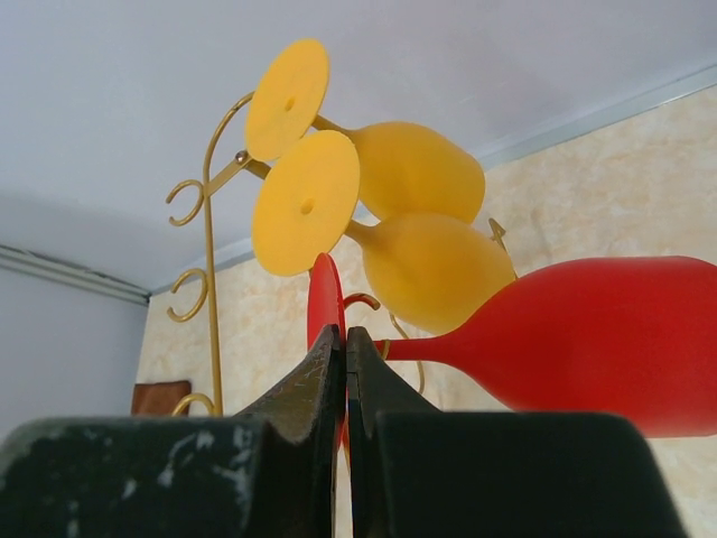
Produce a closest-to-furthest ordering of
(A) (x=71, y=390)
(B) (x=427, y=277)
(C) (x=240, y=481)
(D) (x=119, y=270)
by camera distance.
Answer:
(C) (x=240, y=481), (B) (x=427, y=277), (A) (x=71, y=390), (D) (x=119, y=270)

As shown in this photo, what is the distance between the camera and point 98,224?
2.483 ft

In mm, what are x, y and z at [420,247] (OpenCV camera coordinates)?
(37, -15, 262)

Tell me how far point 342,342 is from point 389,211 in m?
0.196

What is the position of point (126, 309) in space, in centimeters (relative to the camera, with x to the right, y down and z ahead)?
(-52.6, 8.4, 98.8)

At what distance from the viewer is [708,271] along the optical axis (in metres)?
0.171

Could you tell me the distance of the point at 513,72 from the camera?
18.53 inches

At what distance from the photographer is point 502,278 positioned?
0.927ft

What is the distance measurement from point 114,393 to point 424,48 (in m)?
0.896

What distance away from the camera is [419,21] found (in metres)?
0.417

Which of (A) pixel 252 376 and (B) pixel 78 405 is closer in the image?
(A) pixel 252 376

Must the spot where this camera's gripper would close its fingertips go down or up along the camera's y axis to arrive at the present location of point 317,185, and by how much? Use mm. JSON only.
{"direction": "up", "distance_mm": 62}

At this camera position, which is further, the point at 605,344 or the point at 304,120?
the point at 304,120

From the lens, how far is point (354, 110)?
1.714ft

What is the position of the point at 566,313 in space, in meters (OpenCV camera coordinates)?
(0.076, 0.015, 0.159)

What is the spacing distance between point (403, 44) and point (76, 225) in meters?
0.643

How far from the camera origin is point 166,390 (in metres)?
0.796

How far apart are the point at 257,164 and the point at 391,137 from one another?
0.093m

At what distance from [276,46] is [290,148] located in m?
0.264

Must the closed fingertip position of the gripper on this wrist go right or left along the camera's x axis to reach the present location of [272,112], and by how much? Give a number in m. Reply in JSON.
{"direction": "left", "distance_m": 0.047}

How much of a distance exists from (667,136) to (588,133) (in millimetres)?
77

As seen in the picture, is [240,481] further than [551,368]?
No

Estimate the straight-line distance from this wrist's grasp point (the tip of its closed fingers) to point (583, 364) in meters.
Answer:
0.086

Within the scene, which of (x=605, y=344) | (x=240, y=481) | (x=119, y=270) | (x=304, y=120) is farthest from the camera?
(x=119, y=270)

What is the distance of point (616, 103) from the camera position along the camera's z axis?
1.619 ft

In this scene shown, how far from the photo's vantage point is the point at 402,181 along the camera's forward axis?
30.0 centimetres

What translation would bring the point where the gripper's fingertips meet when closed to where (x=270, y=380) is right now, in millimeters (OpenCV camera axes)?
(-130, 144, 521)
